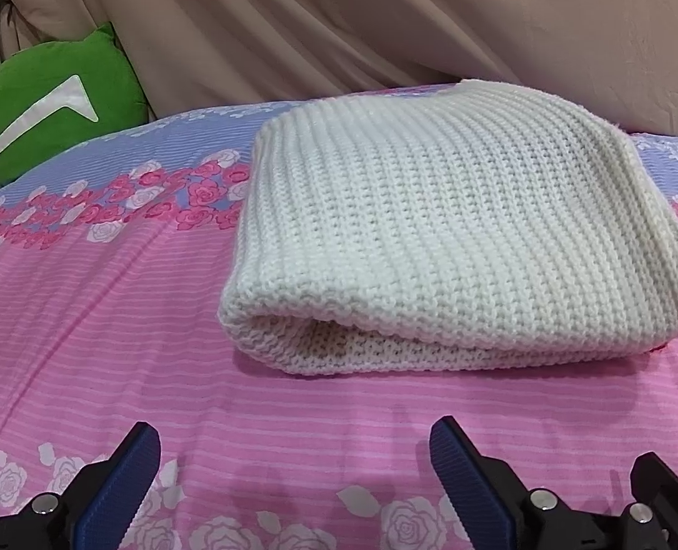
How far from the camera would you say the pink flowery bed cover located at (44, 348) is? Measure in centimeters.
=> 17.0 cm or so.
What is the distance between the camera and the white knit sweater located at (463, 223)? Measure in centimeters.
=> Maybe 15.5 cm.
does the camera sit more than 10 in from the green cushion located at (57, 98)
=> yes
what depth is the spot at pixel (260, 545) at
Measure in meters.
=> 0.102 m.
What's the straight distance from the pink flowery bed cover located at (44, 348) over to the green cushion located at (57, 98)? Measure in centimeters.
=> I'd say 53.5 cm.
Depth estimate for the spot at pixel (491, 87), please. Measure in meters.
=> The spot at pixel (491, 87) sits about 0.227 m away.
